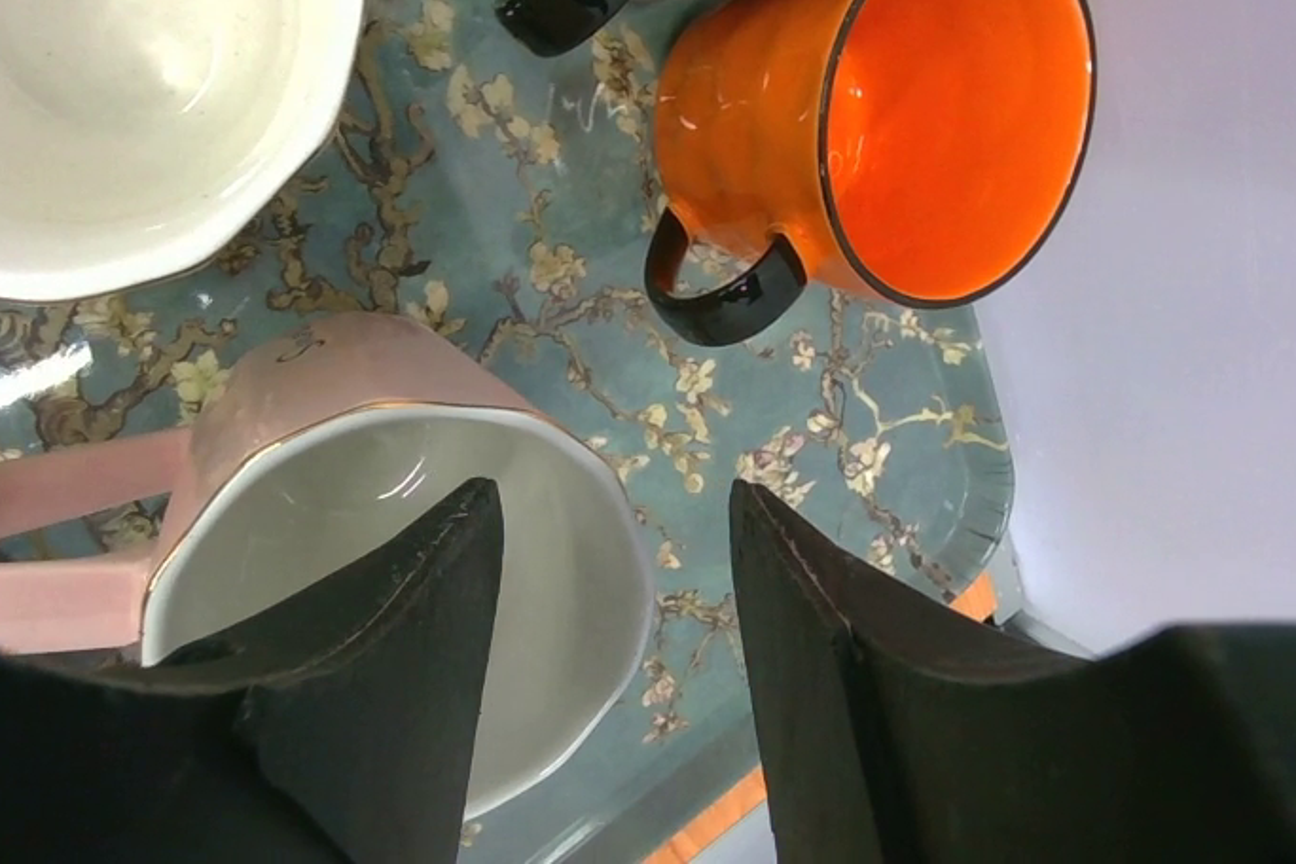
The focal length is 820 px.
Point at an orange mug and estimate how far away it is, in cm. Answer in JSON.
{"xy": [874, 114], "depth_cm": 25.5}
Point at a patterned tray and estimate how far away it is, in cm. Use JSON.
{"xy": [467, 215], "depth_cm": 22.9}
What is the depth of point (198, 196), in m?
0.102
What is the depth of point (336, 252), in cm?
21.7
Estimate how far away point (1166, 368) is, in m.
0.276
